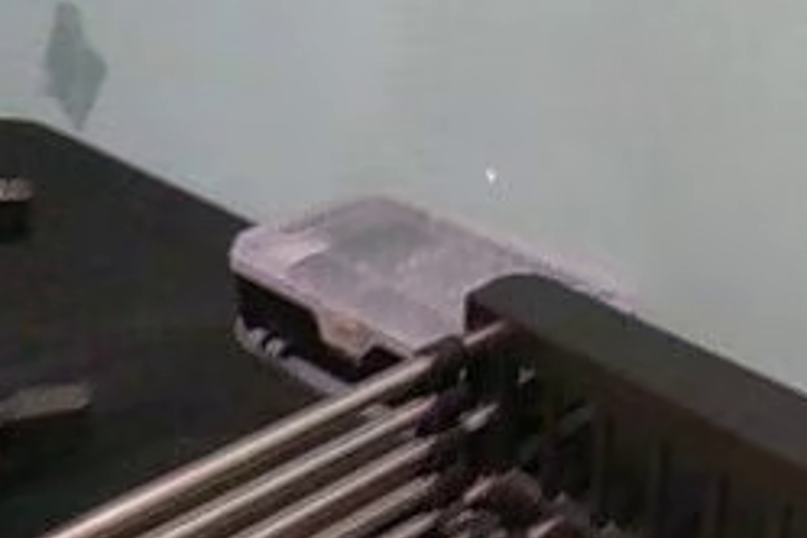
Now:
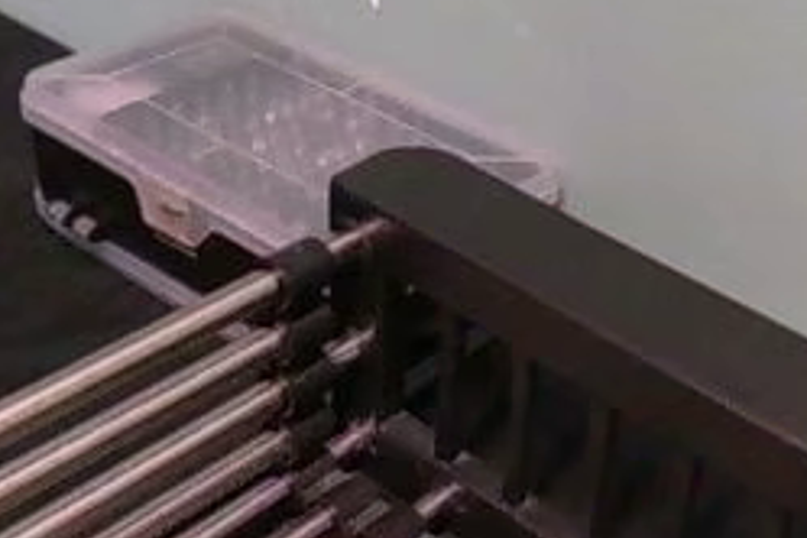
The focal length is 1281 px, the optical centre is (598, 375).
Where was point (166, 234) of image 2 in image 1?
[339, 348]
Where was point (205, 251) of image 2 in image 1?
[368, 359]
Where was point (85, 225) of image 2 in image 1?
[276, 346]
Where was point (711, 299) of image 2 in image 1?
[732, 369]
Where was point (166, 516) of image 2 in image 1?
[351, 533]
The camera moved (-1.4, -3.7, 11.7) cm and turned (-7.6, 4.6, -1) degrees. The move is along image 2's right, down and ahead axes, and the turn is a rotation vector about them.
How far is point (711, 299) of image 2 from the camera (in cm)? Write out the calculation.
Match in image 1: (732, 369)
Lens distortion: small
Without the rotation = (732, 369) rotated by (7.6, -4.6, 1) degrees = (631, 200)
Parallax in y = 200 − 299 = -99 px
Pixels from centre = 200 − 375 = -175 px
Depth = (focal length × move down − pixels from centre × move ahead) / parallax = (1281 × (-3.7) − (-175) × 11.7) / (-99) = (-4739.7 − (-2047.5)) / (-99) = -2692.2 / (-99) = 27.2 cm
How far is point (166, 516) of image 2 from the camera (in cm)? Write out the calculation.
Match in image 1: (351, 533)
Lens distortion: small
Without the rotation = (351, 533) rotated by (7.6, -4.6, 1) degrees = (243, 358)
Parallax in y = 358 − 516 = -158 px
Pixels from centre = 358 − 375 = -17 px
Depth = (focal length × move down − pixels from centre × move ahead) / parallax = (1281 × (-3.7) − (-17) × 11.7) / (-158) = (-4739.7 − (-198.9)) / (-158) = -4540.8 / (-158) = 28.7 cm
